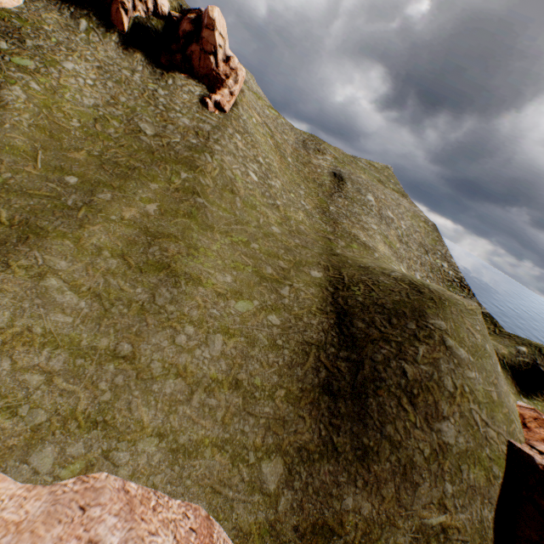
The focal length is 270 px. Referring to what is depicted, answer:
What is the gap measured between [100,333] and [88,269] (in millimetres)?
4316

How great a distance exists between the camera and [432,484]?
49.8 feet

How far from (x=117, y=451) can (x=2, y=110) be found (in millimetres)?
25573

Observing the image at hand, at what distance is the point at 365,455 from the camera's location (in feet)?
49.7

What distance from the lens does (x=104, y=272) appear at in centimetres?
1688

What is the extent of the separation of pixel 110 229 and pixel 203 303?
820 cm

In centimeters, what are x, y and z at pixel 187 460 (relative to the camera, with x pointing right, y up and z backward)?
(-415, -924, -1335)

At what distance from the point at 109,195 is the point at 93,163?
4.14 m

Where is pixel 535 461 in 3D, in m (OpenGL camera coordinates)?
(16.44, -11.87, -17.00)

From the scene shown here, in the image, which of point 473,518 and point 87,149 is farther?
point 87,149

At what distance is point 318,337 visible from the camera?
64.2ft

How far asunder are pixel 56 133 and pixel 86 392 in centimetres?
2119

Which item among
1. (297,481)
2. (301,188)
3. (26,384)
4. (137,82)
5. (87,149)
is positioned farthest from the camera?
(301,188)

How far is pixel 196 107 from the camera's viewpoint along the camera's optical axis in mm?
33562

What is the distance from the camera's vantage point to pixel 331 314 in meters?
21.2

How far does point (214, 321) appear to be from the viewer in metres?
18.1

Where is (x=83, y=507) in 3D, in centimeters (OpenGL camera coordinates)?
(-717, -898, -1036)

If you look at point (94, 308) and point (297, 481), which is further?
point (94, 308)

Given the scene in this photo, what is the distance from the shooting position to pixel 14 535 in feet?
30.0

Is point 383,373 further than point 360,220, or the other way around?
point 360,220

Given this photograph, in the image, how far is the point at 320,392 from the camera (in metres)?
17.1

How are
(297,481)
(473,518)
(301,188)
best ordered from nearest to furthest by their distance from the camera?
(297,481) < (473,518) < (301,188)

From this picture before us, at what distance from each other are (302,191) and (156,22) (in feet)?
93.3
